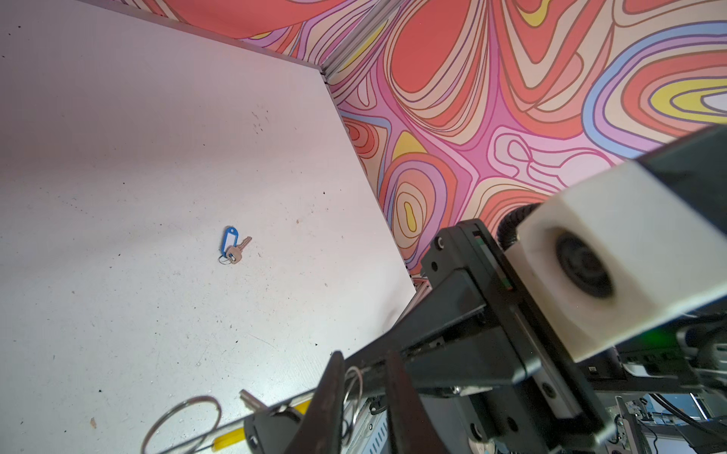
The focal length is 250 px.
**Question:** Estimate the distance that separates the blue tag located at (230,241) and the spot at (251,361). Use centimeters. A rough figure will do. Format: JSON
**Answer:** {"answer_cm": 18}

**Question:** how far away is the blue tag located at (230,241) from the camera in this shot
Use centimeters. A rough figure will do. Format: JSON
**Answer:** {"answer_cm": 41}

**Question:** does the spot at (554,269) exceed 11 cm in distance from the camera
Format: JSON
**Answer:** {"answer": false}

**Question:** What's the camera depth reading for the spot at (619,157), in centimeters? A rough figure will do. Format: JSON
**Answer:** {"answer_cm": 53}

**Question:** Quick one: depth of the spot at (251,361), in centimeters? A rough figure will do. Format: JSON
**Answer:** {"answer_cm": 38}

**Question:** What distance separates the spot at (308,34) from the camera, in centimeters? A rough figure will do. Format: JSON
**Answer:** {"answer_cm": 67}

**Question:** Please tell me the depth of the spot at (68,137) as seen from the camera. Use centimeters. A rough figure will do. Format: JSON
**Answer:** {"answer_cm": 31}

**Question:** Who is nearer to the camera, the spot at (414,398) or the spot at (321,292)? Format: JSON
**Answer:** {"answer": "spot at (414,398)"}

